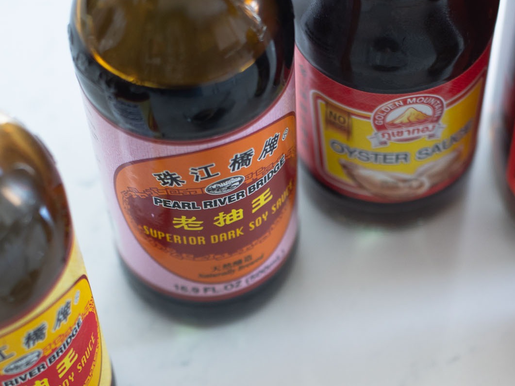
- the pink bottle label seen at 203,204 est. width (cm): 6.4
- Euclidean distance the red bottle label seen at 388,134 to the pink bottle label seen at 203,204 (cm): 8.0
